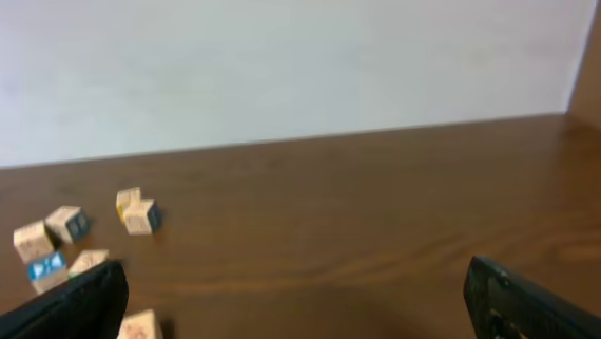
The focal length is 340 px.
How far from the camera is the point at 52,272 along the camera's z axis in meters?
0.318

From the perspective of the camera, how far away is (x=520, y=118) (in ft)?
2.092

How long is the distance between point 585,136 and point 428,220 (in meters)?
0.368

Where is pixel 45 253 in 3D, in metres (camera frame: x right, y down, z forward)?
(-0.287, 0.095, 0.375)

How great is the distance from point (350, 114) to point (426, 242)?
0.989 feet

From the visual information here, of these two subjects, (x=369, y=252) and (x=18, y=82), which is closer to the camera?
(x=369, y=252)

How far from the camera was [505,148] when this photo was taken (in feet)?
1.780

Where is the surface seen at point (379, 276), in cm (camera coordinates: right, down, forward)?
(7.5, 10.2, 33.2)

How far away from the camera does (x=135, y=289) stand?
1.098 ft

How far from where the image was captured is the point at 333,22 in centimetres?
53.5

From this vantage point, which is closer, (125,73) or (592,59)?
(125,73)

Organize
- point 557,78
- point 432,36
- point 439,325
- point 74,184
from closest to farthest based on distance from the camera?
point 439,325
point 74,184
point 432,36
point 557,78

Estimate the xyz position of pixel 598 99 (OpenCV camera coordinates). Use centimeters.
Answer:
(50.5, -11.8, 58.9)

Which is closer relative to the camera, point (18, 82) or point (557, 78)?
point (18, 82)

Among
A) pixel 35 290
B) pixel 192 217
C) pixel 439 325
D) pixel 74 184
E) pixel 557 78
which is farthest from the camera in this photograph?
pixel 557 78

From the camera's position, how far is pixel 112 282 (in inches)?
3.44

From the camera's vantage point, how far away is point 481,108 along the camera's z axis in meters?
0.636

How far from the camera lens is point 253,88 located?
569 mm

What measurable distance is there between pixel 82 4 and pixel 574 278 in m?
0.690

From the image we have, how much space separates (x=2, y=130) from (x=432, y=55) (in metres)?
0.746

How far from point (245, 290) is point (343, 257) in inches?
4.13

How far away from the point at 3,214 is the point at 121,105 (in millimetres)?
230

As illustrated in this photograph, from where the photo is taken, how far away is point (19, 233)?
36.8 cm
